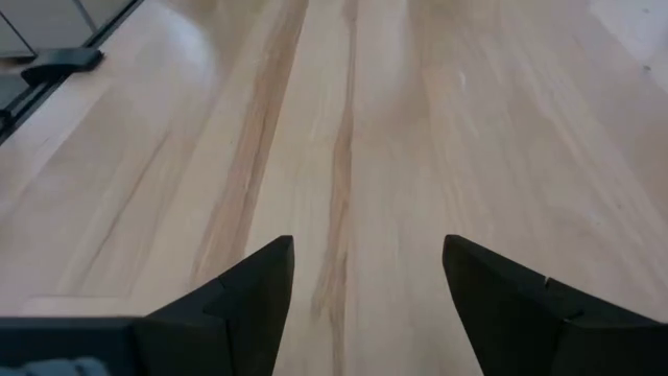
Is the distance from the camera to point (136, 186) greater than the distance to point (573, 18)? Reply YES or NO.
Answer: NO
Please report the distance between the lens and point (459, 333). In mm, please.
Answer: Depth: 125 mm.
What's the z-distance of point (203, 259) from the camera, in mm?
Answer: About 153 mm.
